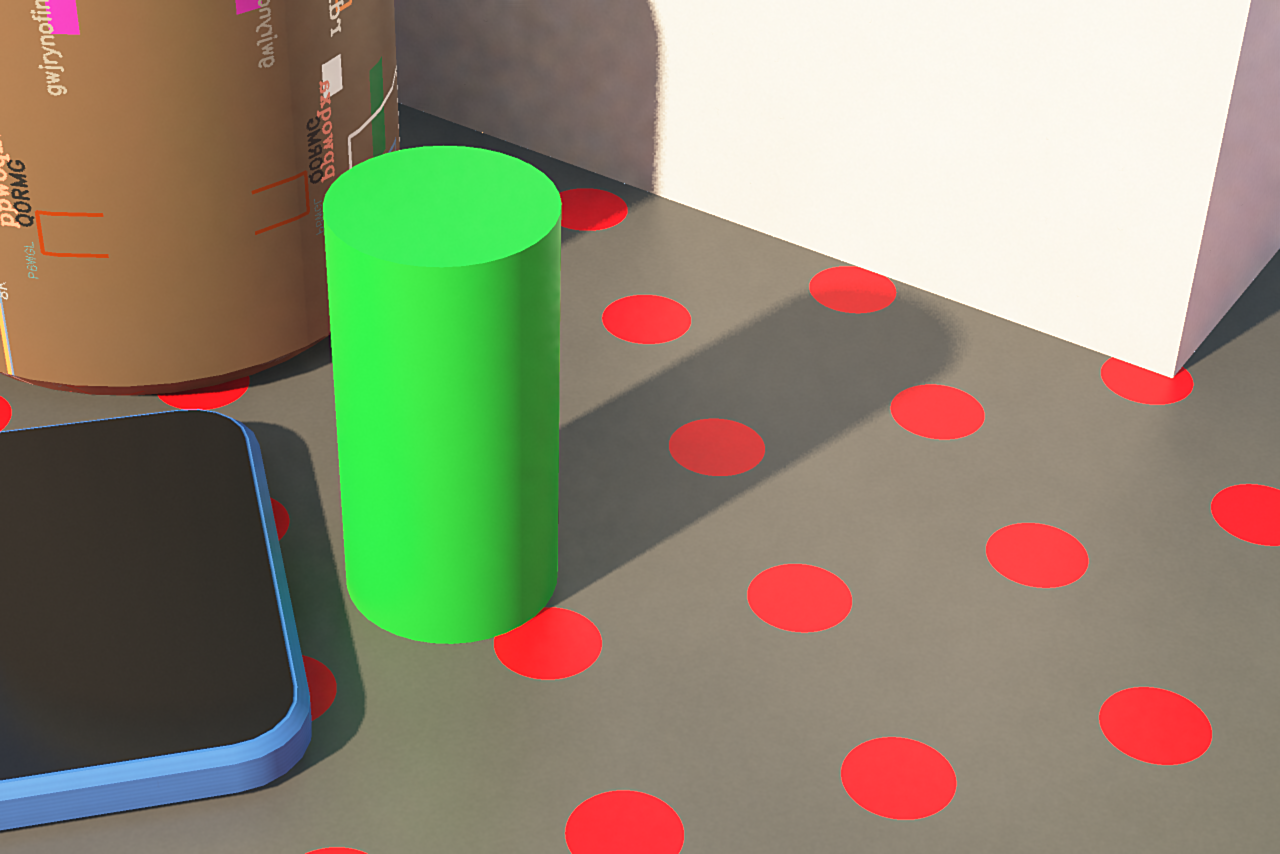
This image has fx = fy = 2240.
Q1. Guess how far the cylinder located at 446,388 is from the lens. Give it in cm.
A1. 28.7 centimeters.

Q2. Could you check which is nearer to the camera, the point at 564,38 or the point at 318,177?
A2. The point at 318,177.

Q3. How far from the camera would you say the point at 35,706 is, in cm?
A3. 28.8 centimeters.

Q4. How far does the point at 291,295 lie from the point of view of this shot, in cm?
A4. 35.3 centimeters.

